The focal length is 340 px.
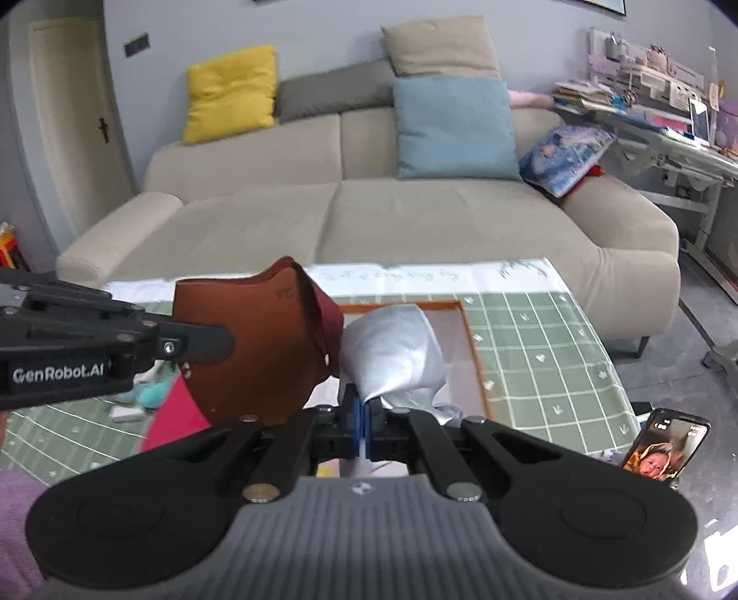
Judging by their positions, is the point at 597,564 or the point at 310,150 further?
the point at 310,150

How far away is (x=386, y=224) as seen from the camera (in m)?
0.839

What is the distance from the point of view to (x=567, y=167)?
2.863 ft

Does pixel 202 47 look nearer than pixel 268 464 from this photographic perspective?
No

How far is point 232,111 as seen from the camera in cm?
116.4

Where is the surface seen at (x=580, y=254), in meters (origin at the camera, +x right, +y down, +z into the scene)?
(0.524, -0.137, 0.708)

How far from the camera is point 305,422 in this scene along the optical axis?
0.086m

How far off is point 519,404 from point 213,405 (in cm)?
36.7

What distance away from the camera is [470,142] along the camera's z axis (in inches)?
40.43

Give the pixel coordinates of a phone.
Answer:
[664, 446]

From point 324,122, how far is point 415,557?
138.6cm

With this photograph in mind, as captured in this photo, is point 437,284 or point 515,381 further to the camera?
point 437,284

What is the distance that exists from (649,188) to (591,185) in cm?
63.2

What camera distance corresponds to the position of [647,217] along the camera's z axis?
685 millimetres

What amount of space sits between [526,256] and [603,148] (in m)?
0.570

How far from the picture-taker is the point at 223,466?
0.061m

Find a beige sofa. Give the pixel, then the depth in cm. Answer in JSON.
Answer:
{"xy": [369, 213], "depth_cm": 89.3}

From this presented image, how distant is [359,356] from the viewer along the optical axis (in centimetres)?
13.2

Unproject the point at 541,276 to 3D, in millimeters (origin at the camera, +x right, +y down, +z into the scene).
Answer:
(354, -68, 621)
